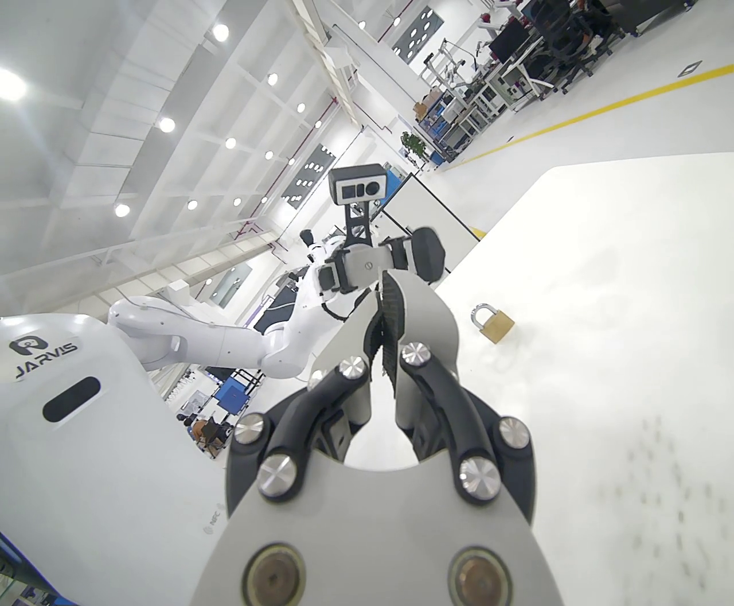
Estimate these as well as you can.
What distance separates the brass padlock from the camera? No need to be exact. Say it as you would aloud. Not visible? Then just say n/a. Forty centimetres
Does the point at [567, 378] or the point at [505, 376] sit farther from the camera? The point at [505, 376]
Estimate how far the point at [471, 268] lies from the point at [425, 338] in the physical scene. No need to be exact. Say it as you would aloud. Sixty centimetres
